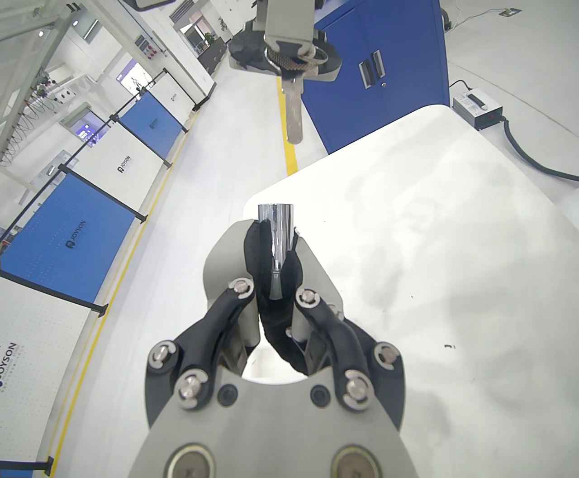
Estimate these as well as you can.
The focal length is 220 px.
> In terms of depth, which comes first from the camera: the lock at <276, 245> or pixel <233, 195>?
lock at <276, 245>
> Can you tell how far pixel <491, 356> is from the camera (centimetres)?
24.1
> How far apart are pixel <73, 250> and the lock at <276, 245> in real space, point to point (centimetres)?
314.7
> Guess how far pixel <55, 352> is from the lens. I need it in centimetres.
204.5
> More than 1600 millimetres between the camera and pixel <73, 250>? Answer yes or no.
yes
